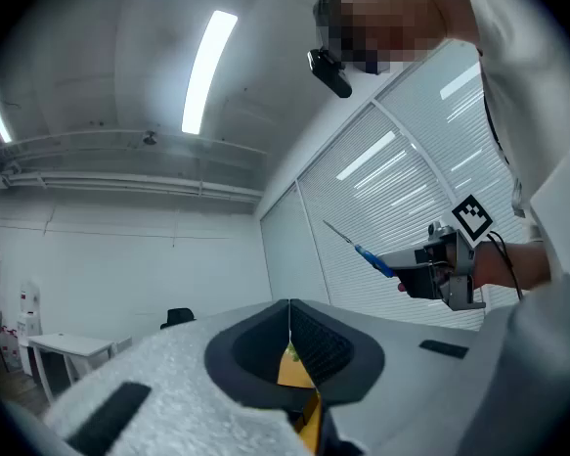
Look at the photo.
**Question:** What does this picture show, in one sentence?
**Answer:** A fisheye view past a gripper's dark jaws shows a white room where a person holds a device near a blue-handled tool with a thin metal shaft.

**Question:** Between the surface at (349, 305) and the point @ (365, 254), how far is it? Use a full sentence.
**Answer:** Measured point to point, the point @ (365, 254) and the surface at (349, 305) are 1.12 metres apart.

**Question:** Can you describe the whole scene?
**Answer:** The view looks out over a pale grey surface from a gripper with dark jaws, in a white room with pipes and long bright lights overhead. On the right, a person in a light top, with their face blurred out, has a mechanical device at their hand, with a blue-handled tool extending from it. Windows with blinds line the right side, and a white table and a black chair stand in the background on the left.

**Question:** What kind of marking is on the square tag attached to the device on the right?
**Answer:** It has a black-and-white blocky pattern, like a fiducial marker.

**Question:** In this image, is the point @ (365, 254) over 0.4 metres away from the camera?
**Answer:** no

